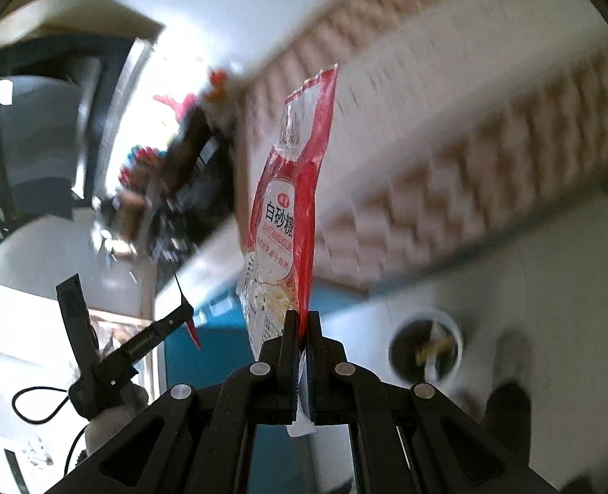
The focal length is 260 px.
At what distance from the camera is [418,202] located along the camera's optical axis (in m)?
0.30

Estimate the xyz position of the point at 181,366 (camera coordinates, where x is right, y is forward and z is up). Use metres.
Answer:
(-0.485, 0.846, -0.470)

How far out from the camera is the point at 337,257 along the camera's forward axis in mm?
420

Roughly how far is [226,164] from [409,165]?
1.502ft

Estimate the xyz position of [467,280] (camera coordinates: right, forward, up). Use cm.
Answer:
(59.8, 78.8, -11.8)

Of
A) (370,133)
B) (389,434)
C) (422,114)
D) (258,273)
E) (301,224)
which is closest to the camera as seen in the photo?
(389,434)

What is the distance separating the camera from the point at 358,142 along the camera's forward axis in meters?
0.28

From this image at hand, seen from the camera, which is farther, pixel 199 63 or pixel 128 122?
pixel 128 122

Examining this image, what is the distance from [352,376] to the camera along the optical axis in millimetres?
73

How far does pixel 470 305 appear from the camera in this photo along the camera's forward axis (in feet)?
2.50

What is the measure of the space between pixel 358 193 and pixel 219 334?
981 mm

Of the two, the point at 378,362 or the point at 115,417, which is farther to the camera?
the point at 378,362

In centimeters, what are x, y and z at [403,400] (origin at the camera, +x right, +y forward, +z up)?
(3.1, 6.5, -4.8)

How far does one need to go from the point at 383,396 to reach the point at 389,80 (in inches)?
13.10

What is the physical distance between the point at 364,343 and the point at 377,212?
885mm

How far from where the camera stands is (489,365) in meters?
0.64

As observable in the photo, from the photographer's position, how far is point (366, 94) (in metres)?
0.28

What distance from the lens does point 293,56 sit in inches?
19.74

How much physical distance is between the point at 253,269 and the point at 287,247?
4.6cm

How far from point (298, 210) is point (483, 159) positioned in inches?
10.02

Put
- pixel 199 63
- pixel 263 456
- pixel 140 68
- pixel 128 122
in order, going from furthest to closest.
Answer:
pixel 263 456, pixel 128 122, pixel 199 63, pixel 140 68

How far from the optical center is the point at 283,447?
96.8 cm
